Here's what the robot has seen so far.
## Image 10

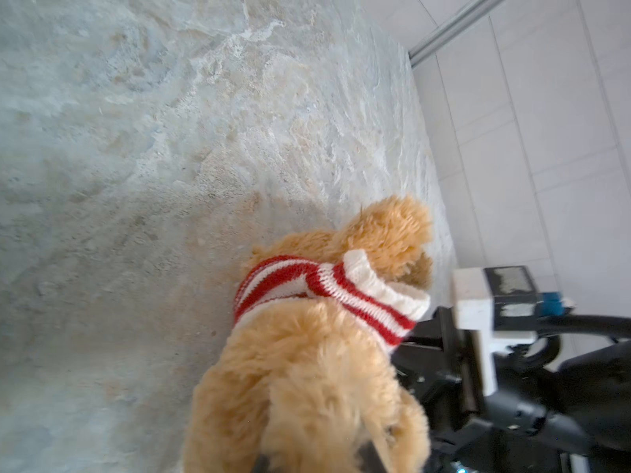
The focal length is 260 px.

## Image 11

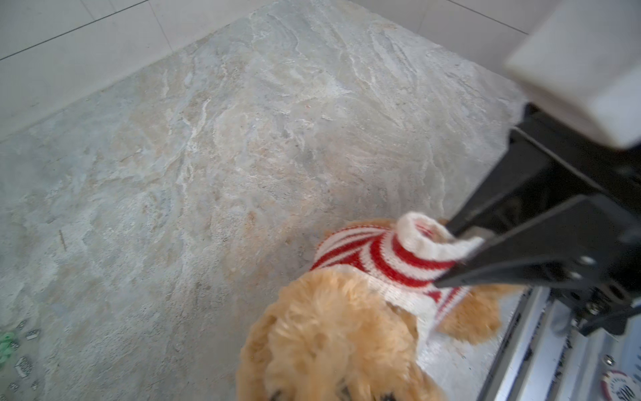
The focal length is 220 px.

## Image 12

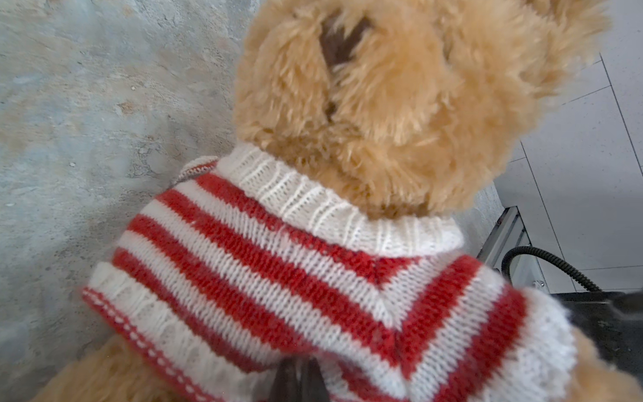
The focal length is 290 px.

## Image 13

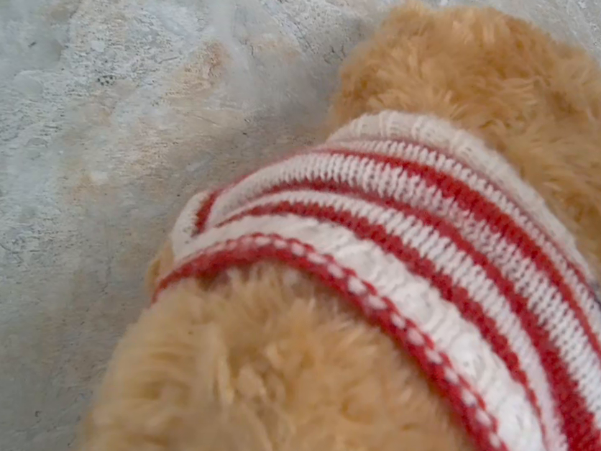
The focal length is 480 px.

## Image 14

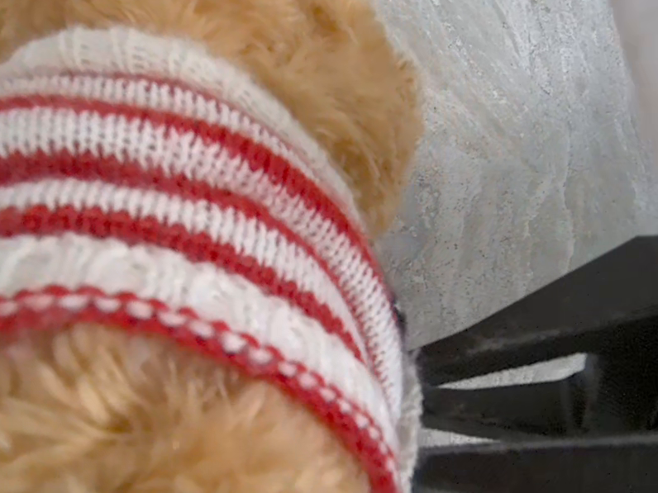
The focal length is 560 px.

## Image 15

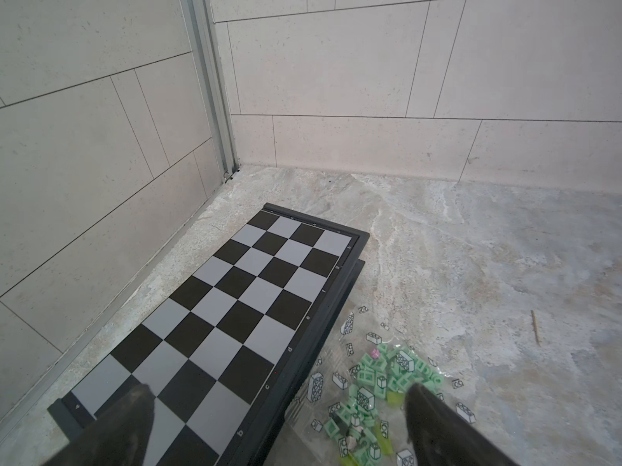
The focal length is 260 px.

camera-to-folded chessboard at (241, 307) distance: 200 mm
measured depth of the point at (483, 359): 216 mm
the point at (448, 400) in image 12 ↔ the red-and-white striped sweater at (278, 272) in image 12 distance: 56 mm
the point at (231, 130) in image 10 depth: 264 mm
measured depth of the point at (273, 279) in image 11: 279 mm
